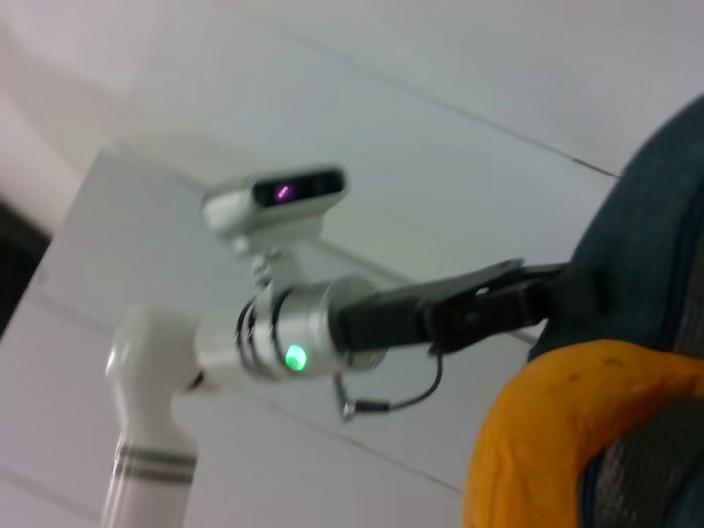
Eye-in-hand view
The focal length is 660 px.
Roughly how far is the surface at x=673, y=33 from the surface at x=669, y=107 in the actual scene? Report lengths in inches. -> 3.1 in
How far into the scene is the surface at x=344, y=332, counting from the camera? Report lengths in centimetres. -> 34.6 cm
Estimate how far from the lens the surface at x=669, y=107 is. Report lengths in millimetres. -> 528 mm
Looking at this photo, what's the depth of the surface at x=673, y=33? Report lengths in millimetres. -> 464 mm
